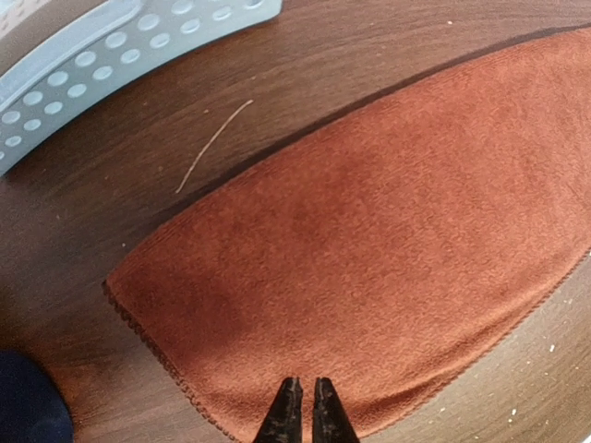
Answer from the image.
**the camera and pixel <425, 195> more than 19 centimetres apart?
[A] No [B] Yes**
A

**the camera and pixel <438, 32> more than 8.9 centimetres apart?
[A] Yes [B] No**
A

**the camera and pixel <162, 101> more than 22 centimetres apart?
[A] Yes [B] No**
B

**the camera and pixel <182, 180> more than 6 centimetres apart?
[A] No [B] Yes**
B

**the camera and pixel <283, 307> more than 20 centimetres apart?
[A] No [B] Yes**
A

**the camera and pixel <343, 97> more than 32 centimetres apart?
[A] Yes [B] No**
B

